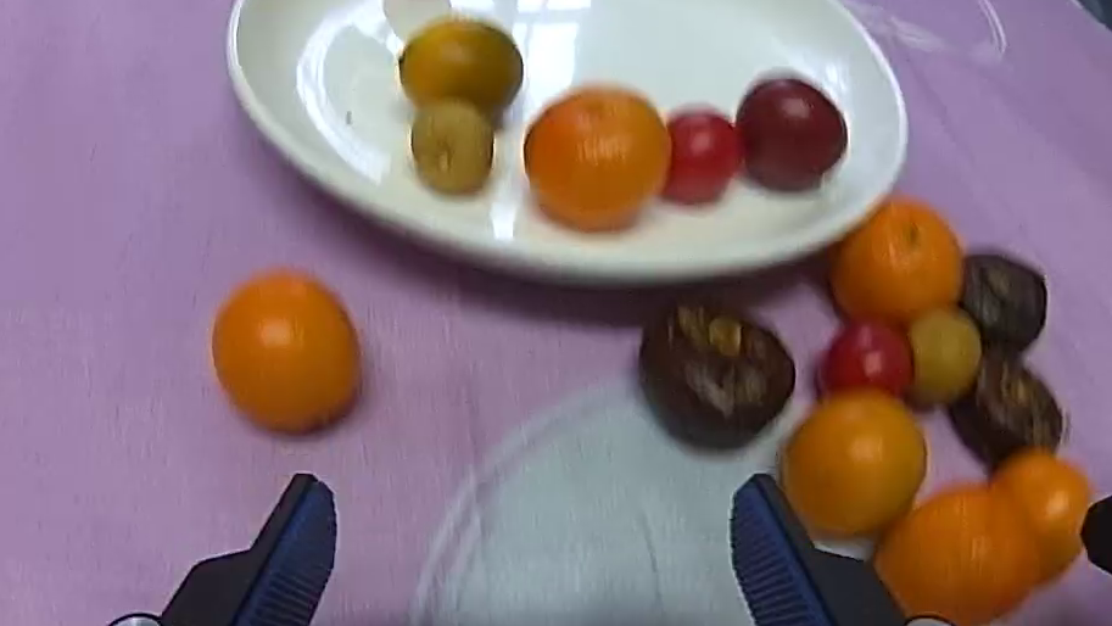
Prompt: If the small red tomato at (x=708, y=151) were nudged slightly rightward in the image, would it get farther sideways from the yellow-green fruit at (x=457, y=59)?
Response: Yes.

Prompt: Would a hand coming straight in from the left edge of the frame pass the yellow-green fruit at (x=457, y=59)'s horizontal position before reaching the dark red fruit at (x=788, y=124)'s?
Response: Yes.

